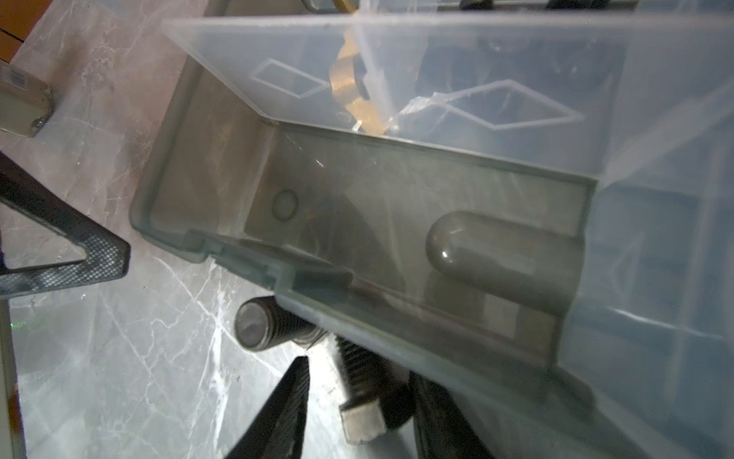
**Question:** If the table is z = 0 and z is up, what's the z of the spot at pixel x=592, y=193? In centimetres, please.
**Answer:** 0.0cm

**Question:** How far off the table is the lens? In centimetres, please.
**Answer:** 10.8cm

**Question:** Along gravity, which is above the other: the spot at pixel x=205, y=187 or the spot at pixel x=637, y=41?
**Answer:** the spot at pixel x=637, y=41

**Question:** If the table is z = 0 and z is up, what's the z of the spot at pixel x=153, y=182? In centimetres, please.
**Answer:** 4.8cm

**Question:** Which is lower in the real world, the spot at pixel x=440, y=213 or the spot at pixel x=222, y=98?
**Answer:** the spot at pixel x=440, y=213

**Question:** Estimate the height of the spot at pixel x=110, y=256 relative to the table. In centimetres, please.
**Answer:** 4.0cm

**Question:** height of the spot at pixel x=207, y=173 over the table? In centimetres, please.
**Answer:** 2.9cm

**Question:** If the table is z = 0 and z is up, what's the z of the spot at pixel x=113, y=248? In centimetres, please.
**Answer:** 4.0cm

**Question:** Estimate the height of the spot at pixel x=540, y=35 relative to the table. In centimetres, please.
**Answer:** 5.9cm

